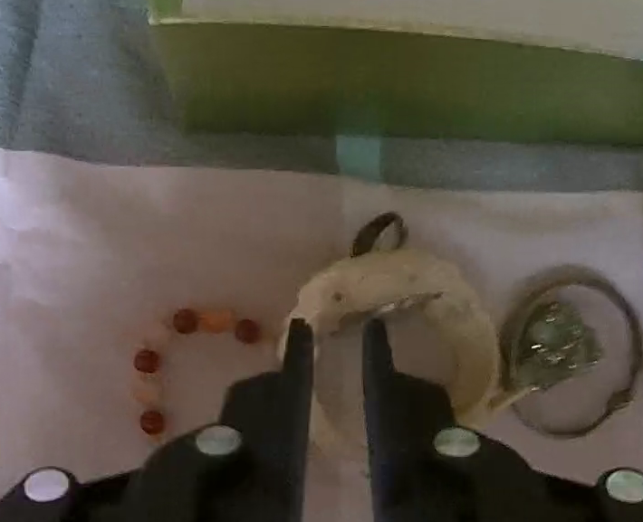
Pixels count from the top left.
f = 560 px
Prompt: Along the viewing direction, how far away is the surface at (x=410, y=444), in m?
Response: ~0.084 meters

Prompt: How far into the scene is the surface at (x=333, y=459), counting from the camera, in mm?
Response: ~174 millimeters

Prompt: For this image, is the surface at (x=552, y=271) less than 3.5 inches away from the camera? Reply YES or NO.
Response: NO

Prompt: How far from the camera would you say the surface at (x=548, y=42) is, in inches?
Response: ~4.9 inches

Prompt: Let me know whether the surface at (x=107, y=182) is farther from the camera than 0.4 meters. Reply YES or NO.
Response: NO

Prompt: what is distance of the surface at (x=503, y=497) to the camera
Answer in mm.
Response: ~69 millimeters

